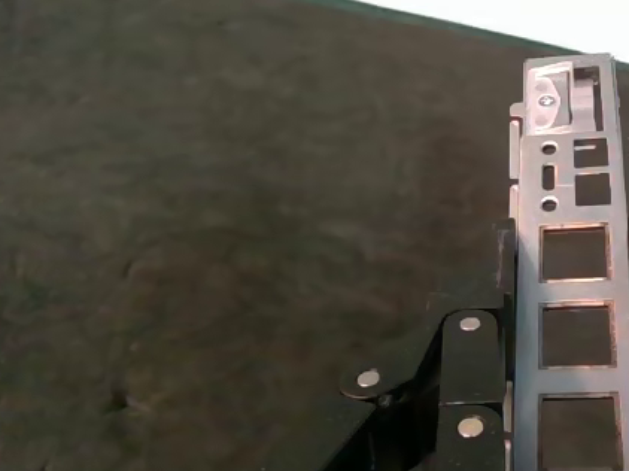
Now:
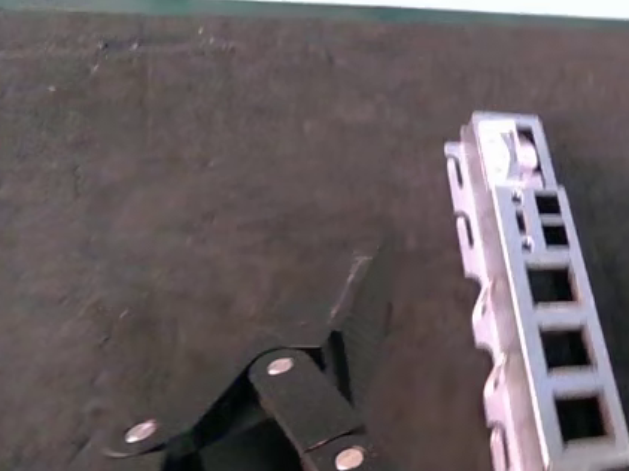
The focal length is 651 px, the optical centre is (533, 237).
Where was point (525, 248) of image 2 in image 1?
moved
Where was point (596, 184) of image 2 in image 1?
[469, 182]
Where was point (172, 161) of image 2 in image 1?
[35, 91]
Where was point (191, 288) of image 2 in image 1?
[40, 219]
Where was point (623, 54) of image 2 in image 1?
[512, 67]
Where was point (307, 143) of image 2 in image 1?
[187, 97]
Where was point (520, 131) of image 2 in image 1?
moved
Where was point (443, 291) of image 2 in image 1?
[309, 257]
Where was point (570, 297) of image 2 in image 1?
moved
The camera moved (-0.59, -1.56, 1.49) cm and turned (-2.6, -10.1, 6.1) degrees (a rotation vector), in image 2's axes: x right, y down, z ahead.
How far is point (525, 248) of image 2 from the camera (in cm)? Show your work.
In image 1: it moved, so can't triangulate
Depth ≈ 20.9 cm
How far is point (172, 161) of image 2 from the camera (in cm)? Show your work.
In image 1: (35, 91)
Lens distortion: too large to triangulate
Depth ≈ 20.6 cm
